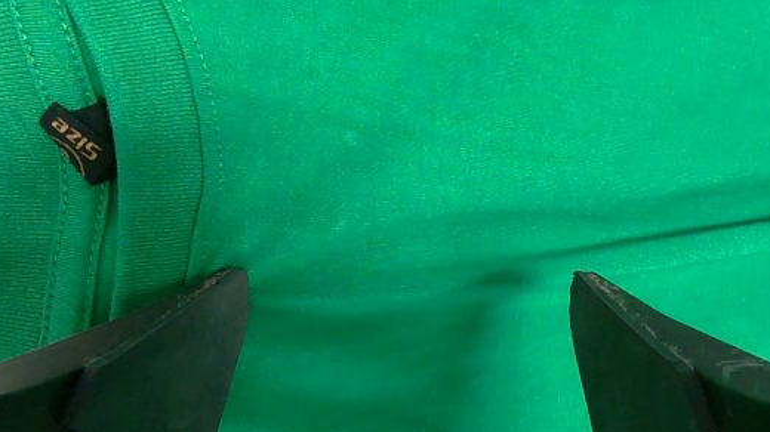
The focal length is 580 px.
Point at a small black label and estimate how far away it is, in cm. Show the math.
Location: (80, 141)
Edges: (73, 110), (85, 180)
Apparent span = √((85 - 73)² + (180 - 110)²) = 71 px
Physical span ≈ 1.5 cm
Distance = focal length · physical span / apparent span = 580 · 1.5 / 71 = 12.3 cm
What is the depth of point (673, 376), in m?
0.086
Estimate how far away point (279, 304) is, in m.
0.153
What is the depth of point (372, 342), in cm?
16.8
